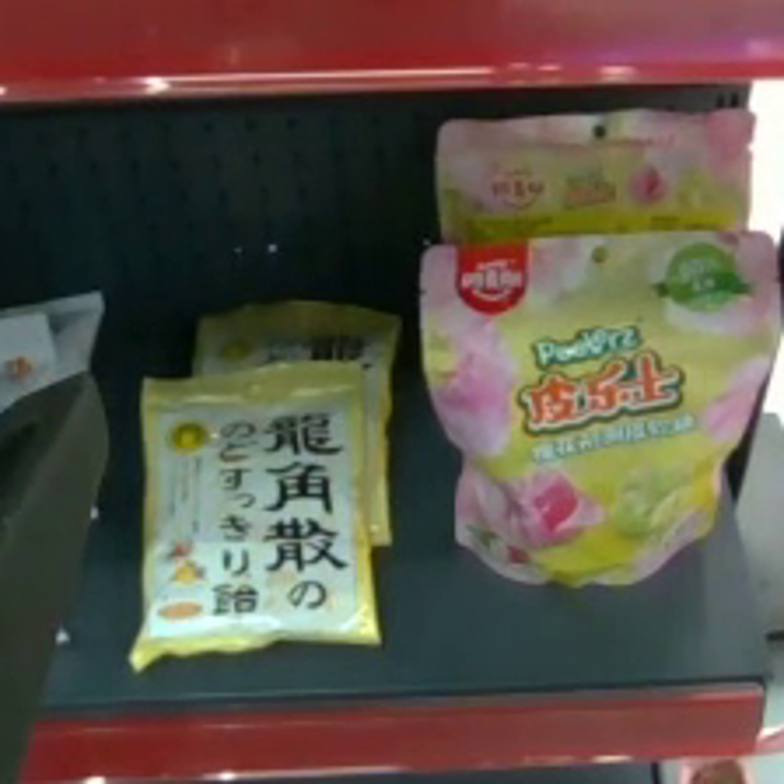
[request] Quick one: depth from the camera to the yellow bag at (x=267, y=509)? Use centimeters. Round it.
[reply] 64 centimeters, roughly.
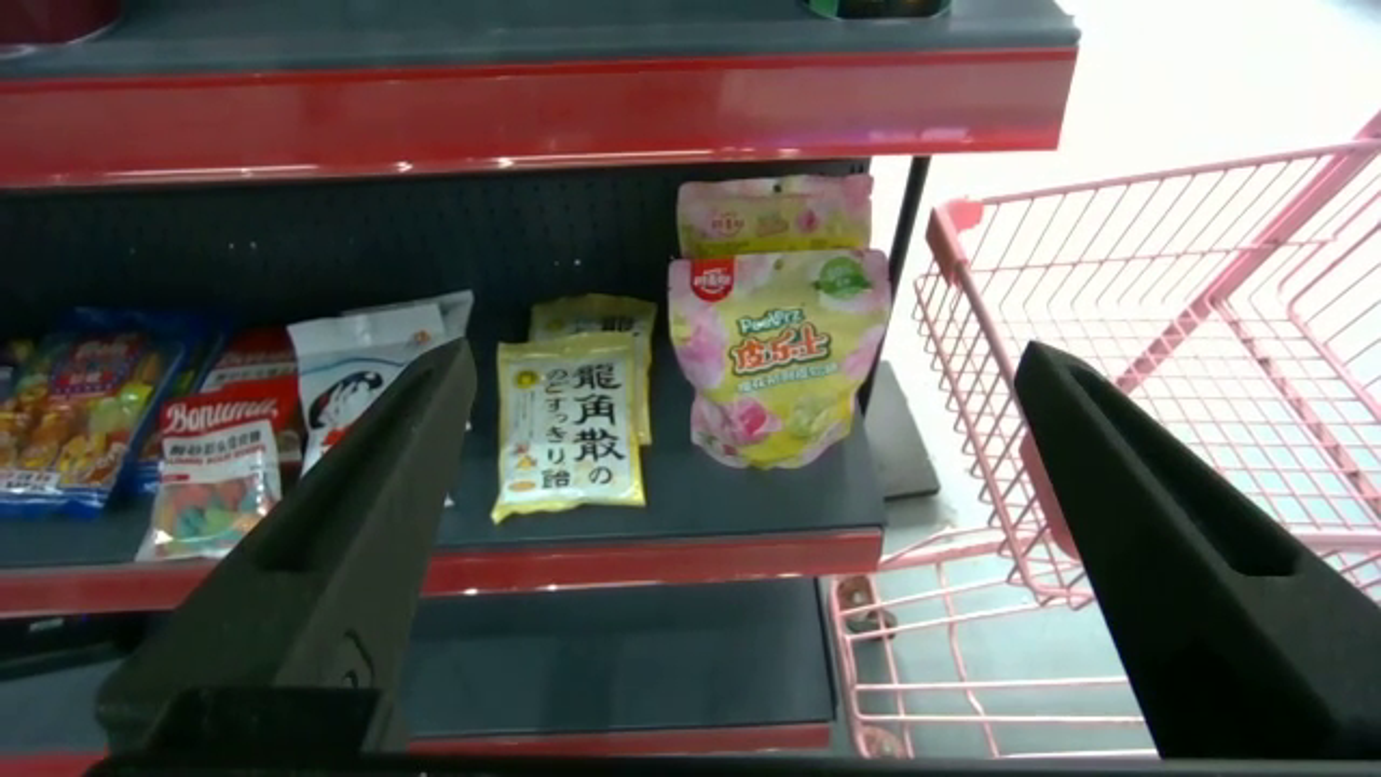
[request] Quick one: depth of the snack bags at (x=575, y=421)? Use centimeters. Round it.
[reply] 64 centimeters, roughly.
